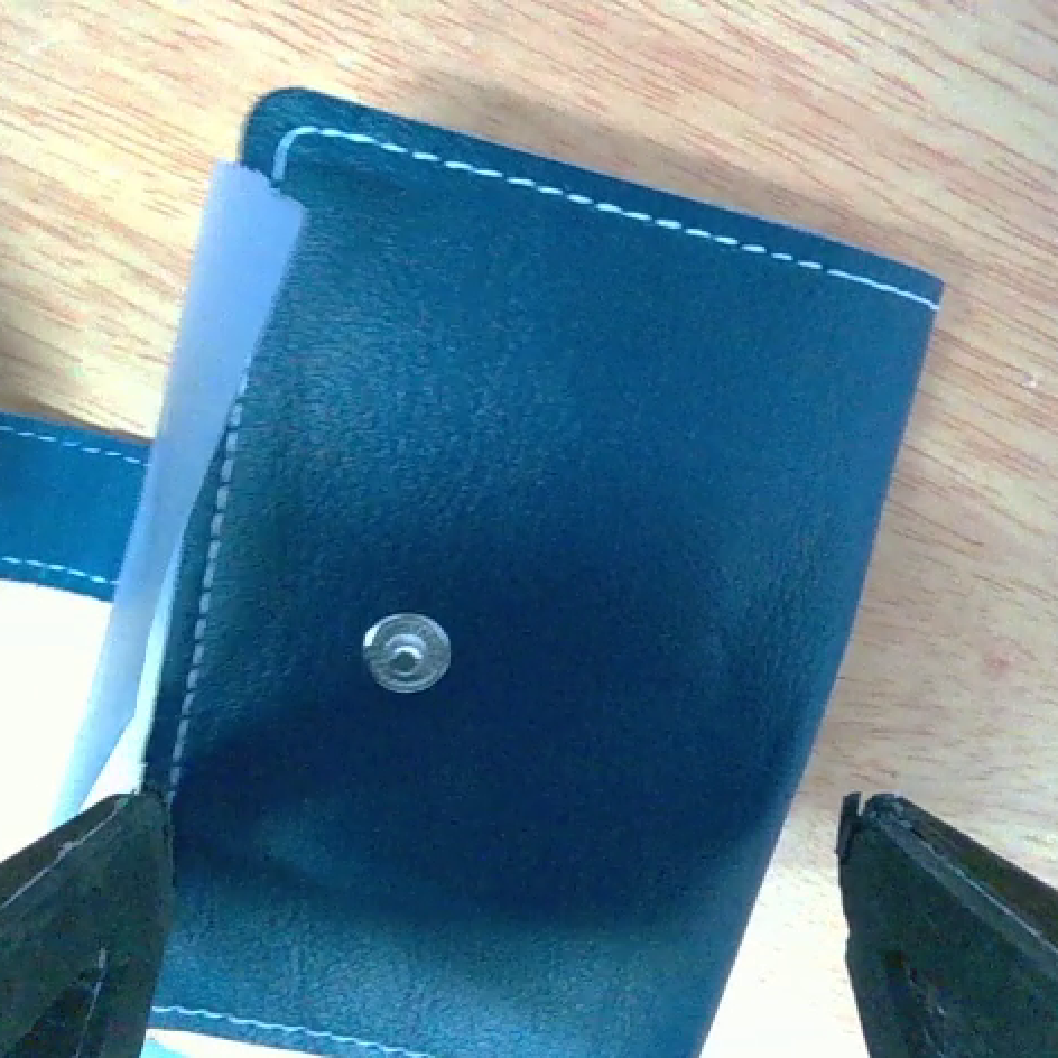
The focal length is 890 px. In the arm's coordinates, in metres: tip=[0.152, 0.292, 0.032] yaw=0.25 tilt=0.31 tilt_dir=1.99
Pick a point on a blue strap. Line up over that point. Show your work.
Blue strap: at (23, 498)
Spot straight below the gripper: (504, 835)
Error right in the image: about -0.061 m
Error up in the image: about 0.035 m
Image right, in the arm's axes = (cos(yaw), sin(yaw)) = (cos(0.25), sin(0.25)) = (0.969, 0.247)
Image up, in the arm's axes = (-sin(yaw), cos(yaw)) = (-0.247, 0.969)
Move = error right * image right + error up * image up = -0.061 * (0.969, 0.247) + 0.035 * (-0.247, 0.969) = (-0.068, 0.019) m
New position = tip + move = (0.152, 0.292) + (-0.068, 0.019) = (0.084, 0.311) m
Length of the move = sqrt((-0.068)^2 + 0.019^2) = 0.071 m
Lined up before the move (within 0.02 m)? 0.071 >= 0.02, so no
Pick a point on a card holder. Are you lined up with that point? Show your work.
Card holder: at (572, 415)
Spot straight below the gripper: (504, 835)
Error right in the image: about 0.007 m
Error up in the image: about 0.046 m
Image right, in the arm's axes = (cos(yaw), sin(yaw)) = (cos(0.25), sin(0.25)) = (0.969, 0.247)
Image up, in the arm's axes = (-sin(yaw), cos(yaw)) = (-0.247, 0.969)
Move = error right * image right + error up * image up = 0.007 * (0.969, 0.247) + 0.046 * (-0.247, 0.969) = (-0.005, 0.046) m
New position = tip + move = (0.152, 0.292) + (-0.005, 0.046) = (0.147, 0.338) m
Length of the move = sqrt((-0.005)^2 + 0.046^2) = 0.046 m
Lined up (within 0.02 m)? 0.046 >= 0.02, so no
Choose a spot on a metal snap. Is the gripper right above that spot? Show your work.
Metal snap: at (406, 648)
Spot straight below the gripper: (504, 835)
Error right in the image: about -0.010 m
Error up in the image: about 0.022 m
Image right, in the arm's axes = (cos(yaw), sin(yaw)) = (cos(0.25), sin(0.25)) = (0.969, 0.247)
Image up, in the arm's axes = (-sin(yaw), cos(yaw)) = (-0.247, 0.969)
Move = error right * image right + error up * image up = -0.010 * (0.969, 0.247) + 0.022 * (-0.247, 0.969) = (-0.015, 0.019) m
New position = tip + move = (0.152, 0.292) + (-0.015, 0.019) = (0.137, 0.311) m
Length of the move = sqrt((-0.015)^2 + 0.019^2) = 0.024 m
Lined up (within 0.02 m)? 0.024 >= 0.02, so no
